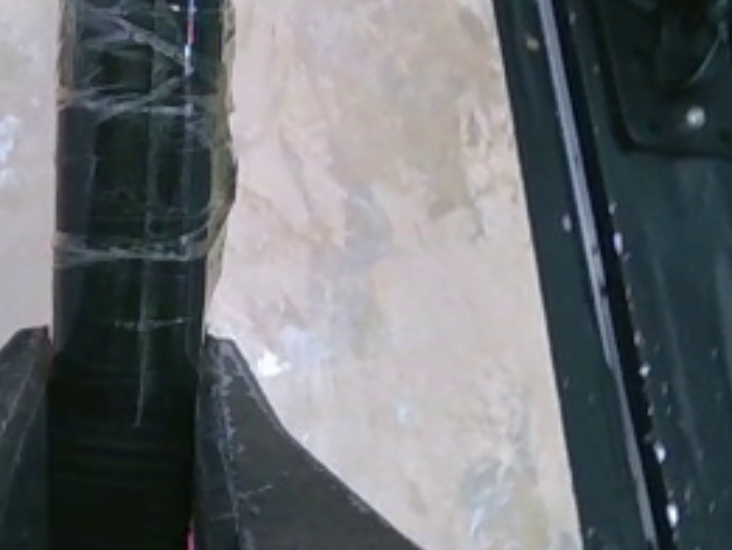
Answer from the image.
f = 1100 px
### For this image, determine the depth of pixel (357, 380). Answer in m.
0.420 metres

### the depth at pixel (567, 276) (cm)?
48.5 centimetres

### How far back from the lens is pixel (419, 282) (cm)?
44.9 centimetres

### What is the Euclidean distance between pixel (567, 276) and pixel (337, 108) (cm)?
12.1 centimetres

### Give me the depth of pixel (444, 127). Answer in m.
0.483 metres

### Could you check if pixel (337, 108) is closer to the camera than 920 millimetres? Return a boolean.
true

